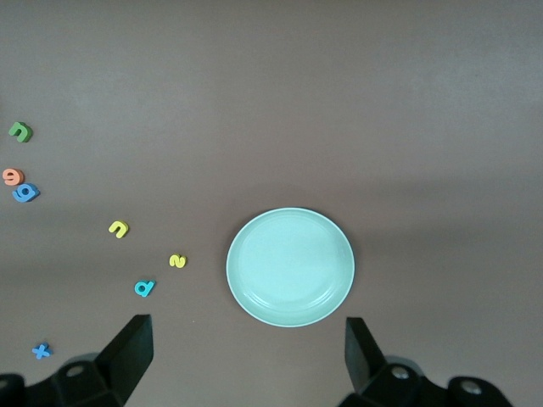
Is point [36, 328] more distant from the camera than 30 cm? True or false?
true
How far from point [484, 313] is point [36, 328]? No need to be exact.
approx 76 cm
Point [36, 264] is how far from the camera? No need to be exact.
I'd estimate 53 cm.
